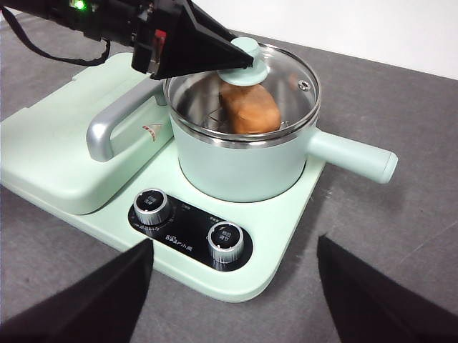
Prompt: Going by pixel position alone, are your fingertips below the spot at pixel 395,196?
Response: yes

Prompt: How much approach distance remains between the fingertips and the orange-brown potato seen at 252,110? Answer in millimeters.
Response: 220 mm

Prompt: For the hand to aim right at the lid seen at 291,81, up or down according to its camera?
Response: up

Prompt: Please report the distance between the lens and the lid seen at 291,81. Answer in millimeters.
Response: 347 mm

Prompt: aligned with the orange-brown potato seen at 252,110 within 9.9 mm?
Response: no

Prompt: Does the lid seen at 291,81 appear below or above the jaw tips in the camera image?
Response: above

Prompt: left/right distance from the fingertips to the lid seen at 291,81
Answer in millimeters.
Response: right: 61 mm

